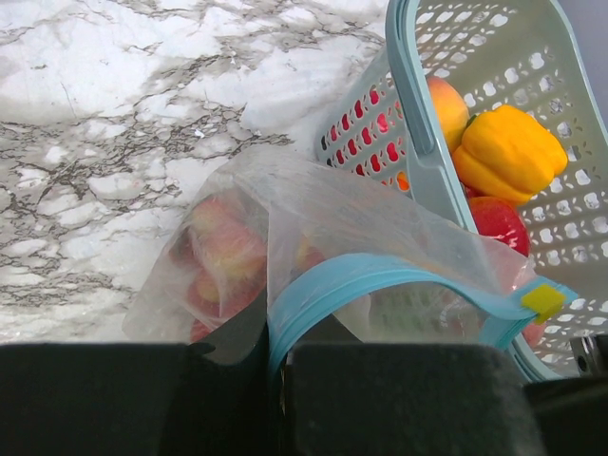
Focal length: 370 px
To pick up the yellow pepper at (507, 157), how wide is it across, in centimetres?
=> 8.0 centimetres
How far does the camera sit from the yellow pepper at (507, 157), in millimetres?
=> 303 millimetres
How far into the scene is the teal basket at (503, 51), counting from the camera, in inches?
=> 13.0 inches
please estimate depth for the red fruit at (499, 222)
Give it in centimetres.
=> 29.7 centimetres
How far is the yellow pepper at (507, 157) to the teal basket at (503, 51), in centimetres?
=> 10.5 centimetres
